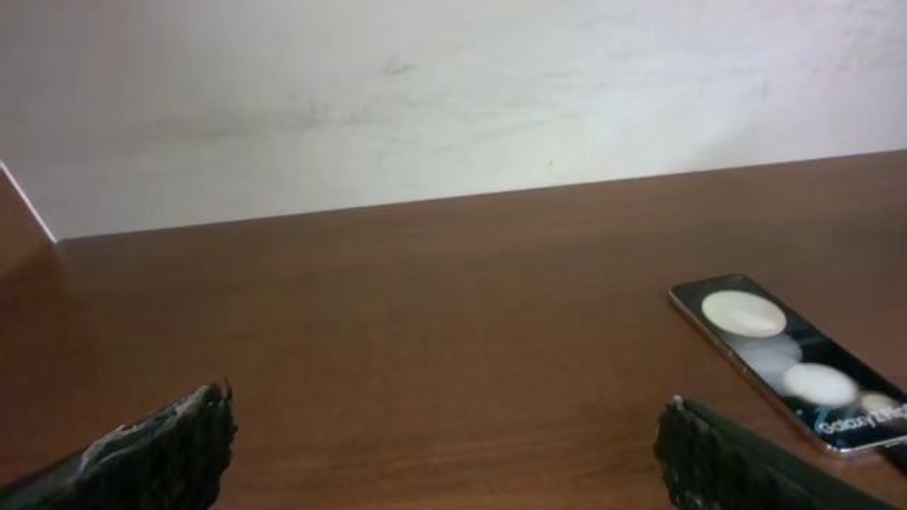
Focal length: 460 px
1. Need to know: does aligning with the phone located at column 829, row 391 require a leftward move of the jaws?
no
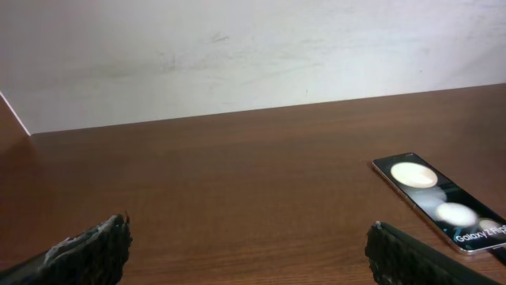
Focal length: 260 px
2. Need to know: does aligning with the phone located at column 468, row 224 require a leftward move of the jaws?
no
